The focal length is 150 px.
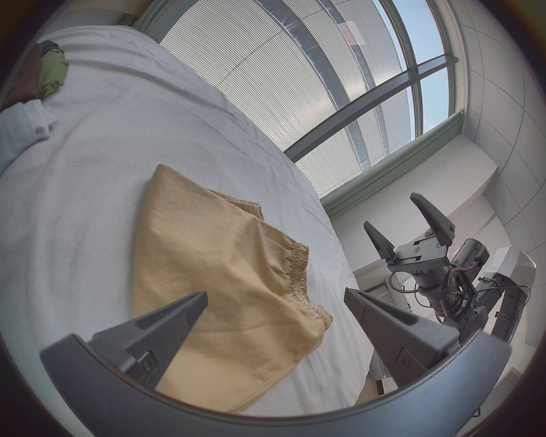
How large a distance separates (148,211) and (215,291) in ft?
0.307

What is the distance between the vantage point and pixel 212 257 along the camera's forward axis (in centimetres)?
11.7

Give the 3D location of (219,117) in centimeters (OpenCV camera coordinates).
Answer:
(-18.0, -34.7, 42.8)

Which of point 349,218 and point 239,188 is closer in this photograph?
point 239,188

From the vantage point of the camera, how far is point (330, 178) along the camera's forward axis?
153.1 centimetres

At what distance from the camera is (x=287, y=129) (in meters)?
1.131

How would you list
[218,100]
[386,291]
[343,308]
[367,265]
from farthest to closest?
1. [386,291]
2. [367,265]
3. [218,100]
4. [343,308]

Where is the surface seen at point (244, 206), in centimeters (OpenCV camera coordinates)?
(-5.0, -2.2, 25.8)

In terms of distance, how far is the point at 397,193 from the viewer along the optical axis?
1.471 metres

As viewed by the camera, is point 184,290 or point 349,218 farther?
point 349,218

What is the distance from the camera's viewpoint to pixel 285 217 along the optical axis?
421mm

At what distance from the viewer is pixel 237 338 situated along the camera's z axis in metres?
0.098

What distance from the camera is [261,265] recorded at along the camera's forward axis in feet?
0.634

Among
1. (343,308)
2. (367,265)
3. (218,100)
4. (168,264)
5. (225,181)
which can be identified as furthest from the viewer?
(367,265)

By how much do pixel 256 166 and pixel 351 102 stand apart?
127.2 centimetres

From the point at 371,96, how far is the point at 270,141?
1.008 metres

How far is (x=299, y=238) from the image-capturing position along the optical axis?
42.1cm

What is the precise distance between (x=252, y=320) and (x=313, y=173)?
4.975ft

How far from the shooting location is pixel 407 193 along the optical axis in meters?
1.395

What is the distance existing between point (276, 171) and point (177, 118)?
1.412 feet

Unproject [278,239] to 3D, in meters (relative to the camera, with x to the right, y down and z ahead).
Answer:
(0.010, 0.033, 0.246)

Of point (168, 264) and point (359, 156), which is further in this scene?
point (359, 156)

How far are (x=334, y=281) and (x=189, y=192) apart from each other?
0.491 meters
